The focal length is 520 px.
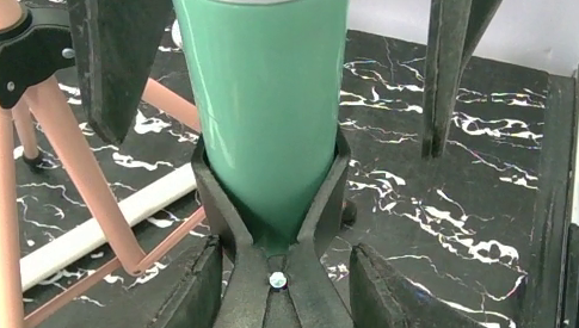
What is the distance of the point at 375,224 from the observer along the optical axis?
1.616ft

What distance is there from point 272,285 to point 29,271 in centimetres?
39.7

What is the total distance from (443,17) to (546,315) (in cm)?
40.9

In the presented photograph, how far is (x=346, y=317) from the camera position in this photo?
0.111 m

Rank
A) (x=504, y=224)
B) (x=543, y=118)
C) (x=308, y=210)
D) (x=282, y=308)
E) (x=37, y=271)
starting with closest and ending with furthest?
(x=282, y=308) < (x=308, y=210) < (x=37, y=271) < (x=504, y=224) < (x=543, y=118)

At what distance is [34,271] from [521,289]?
42.7cm

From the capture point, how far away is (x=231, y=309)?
113 millimetres

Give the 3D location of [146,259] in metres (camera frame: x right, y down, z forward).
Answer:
(-0.116, 0.077, 0.414)

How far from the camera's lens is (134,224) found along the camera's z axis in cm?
48.3

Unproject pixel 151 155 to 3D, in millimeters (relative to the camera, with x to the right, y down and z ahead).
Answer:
(-147, -8, 550)

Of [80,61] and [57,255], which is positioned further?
[57,255]

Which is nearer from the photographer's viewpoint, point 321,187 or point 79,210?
point 321,187

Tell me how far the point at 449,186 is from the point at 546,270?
0.118 m

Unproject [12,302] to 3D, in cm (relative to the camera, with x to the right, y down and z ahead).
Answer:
(-15.0, 7.5, 27.5)

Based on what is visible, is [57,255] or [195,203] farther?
[195,203]

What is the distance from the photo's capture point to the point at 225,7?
0.093 metres

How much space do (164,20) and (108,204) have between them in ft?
0.763

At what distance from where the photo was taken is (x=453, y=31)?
11.0cm

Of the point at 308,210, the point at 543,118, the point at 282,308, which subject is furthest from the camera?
the point at 543,118

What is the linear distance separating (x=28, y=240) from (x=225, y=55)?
1.515 ft

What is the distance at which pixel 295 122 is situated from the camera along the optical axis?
4.47 inches

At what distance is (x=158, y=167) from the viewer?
540mm

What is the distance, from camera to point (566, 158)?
21.47 inches
